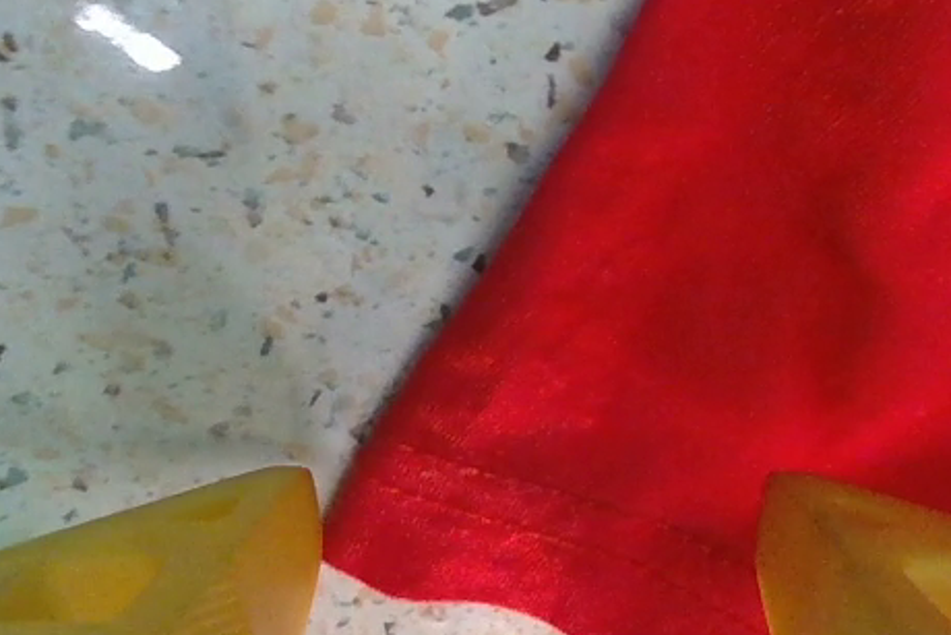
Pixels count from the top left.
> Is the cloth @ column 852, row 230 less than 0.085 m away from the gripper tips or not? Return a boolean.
true
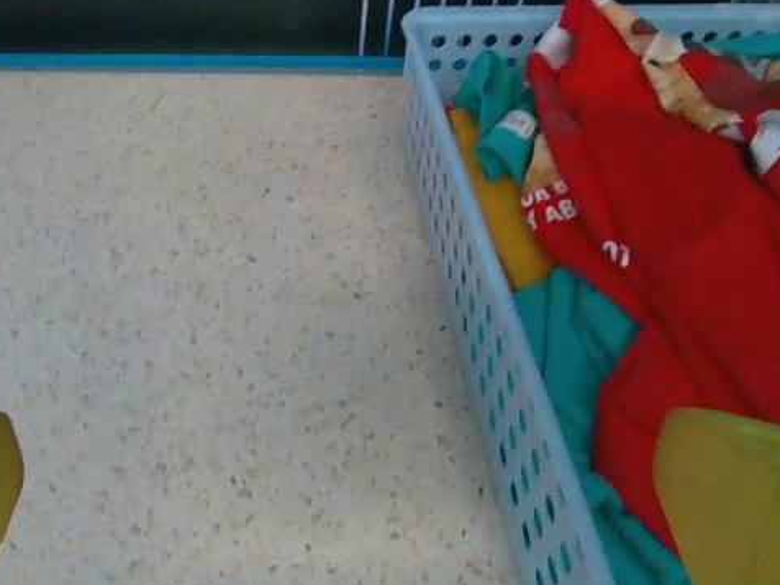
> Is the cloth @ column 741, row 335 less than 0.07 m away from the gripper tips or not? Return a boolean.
false
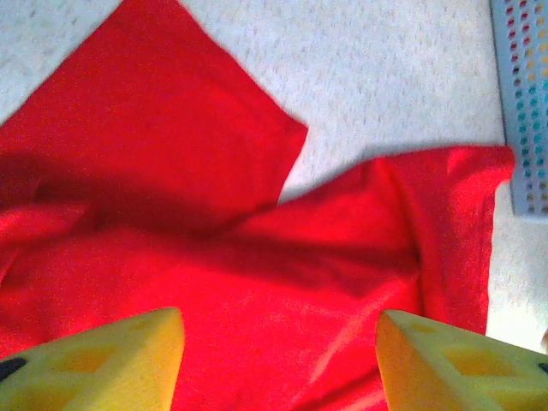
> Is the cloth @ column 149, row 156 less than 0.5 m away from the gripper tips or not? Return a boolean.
true
